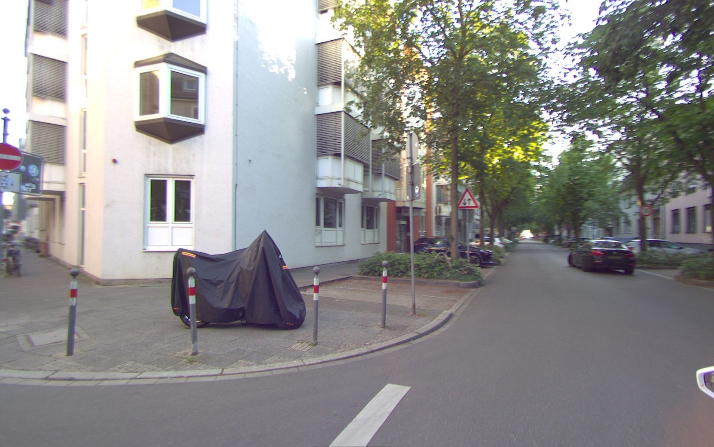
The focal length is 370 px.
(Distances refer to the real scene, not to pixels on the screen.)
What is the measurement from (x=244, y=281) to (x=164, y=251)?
5936mm

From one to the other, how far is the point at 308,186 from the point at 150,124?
6.06m

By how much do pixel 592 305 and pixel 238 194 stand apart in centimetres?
966

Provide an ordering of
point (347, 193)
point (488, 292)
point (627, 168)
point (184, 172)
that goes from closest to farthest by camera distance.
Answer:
1. point (488, 292)
2. point (184, 172)
3. point (347, 193)
4. point (627, 168)

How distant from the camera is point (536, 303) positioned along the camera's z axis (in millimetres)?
8306

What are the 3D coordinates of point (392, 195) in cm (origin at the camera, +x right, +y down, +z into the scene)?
(186, -169, 2083)

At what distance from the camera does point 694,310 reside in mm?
7571

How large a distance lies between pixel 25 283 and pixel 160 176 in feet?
16.1

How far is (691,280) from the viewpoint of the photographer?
40.7 ft

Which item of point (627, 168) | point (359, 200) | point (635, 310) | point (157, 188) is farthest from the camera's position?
point (627, 168)

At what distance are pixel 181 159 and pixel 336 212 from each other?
787 cm

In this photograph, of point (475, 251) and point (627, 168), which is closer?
point (475, 251)

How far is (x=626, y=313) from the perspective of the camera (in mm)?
7204

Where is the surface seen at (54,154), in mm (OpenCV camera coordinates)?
(-13861, -3114, 16629)

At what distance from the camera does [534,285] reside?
11.2m

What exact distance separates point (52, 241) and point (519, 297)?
24556 mm

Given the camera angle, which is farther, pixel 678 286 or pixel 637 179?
pixel 637 179

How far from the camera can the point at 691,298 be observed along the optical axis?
359 inches

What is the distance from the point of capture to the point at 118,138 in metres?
10.3

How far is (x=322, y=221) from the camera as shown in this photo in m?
19.2

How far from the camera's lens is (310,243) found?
15.0 meters

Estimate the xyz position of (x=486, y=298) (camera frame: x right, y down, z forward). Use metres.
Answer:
(3.09, 1.69, 8.94)

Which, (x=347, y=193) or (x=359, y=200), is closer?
(x=347, y=193)
